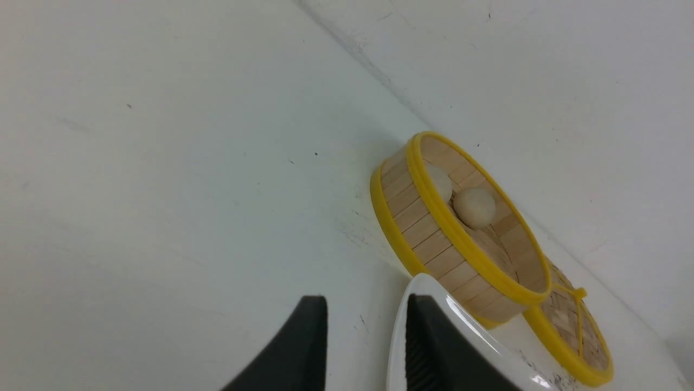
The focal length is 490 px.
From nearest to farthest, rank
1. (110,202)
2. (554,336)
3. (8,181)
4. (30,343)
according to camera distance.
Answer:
(30,343) < (8,181) < (110,202) < (554,336)

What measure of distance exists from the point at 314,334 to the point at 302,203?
0.29 meters

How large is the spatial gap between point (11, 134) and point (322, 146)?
0.907 ft

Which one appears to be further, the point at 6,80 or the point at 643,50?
the point at 643,50

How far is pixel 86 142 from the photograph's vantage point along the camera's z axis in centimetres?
26.8

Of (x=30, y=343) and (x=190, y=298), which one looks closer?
(x=30, y=343)

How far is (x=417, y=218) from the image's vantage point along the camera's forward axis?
44.6 centimetres

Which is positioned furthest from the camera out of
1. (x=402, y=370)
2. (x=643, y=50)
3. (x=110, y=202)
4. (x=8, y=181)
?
(x=643, y=50)

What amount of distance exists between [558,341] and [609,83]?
418 mm

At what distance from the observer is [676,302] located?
3.384 feet

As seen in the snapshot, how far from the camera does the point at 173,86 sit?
361 millimetres

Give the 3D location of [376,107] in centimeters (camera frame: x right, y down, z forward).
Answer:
(3.4, -13.0, 67.2)

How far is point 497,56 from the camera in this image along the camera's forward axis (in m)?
0.74

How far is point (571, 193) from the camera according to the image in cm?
88.9

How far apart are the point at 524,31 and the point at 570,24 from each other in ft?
0.21

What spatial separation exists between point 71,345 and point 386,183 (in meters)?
0.32

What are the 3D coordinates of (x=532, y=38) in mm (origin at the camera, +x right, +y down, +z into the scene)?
(265, -238, 721)

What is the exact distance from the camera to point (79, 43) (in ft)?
1.04

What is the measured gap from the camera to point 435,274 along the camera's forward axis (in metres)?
0.45

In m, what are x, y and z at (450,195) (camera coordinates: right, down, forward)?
(0.100, -0.006, 0.495)

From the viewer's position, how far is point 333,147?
0.49m

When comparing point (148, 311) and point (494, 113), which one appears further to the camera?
point (494, 113)

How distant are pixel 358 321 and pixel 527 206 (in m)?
0.66
